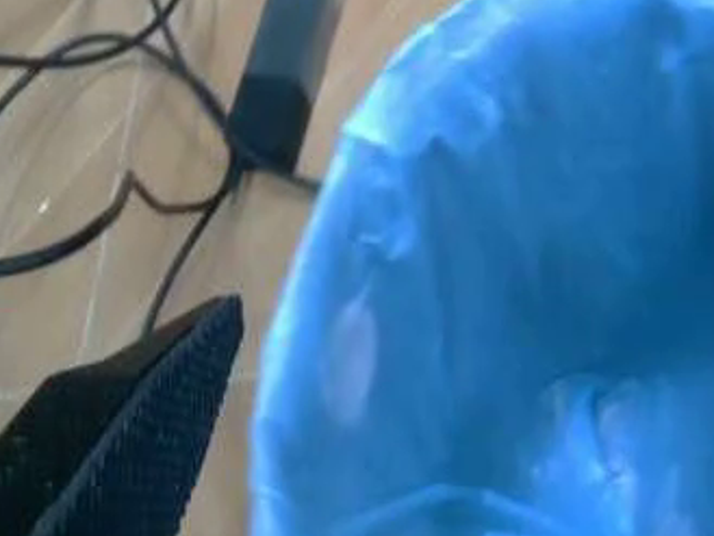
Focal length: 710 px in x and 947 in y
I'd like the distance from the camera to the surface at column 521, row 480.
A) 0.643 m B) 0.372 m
B)
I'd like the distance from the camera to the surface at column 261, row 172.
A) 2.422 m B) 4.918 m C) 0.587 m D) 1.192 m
C)
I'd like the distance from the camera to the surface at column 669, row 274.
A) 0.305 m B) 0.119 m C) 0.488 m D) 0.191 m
A)
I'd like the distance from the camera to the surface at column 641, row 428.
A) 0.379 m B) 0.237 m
A)
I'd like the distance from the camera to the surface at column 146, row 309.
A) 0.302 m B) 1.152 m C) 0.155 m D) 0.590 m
D)
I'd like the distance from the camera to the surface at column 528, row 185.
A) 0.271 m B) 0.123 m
A)
